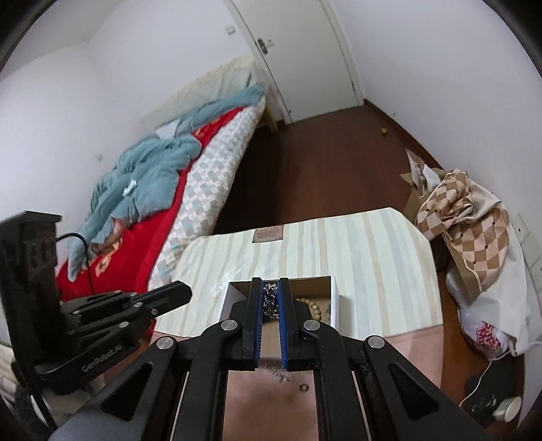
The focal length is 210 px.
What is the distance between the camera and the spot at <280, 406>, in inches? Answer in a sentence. From where the picture was taken, the spot at <280, 406> is about 9.2 in away.
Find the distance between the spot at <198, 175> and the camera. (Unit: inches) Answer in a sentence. Looking through the camera, the spot at <198, 175> is about 32.0 in away.
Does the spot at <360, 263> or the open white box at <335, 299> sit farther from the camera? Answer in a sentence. In terms of distance to the camera, between the spot at <360, 263> and the open white box at <335, 299> the larger belongs to the spot at <360, 263>.
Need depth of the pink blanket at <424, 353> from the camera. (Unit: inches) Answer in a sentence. The z-distance from the camera to the pink blanket at <424, 353> is 7.9 in.
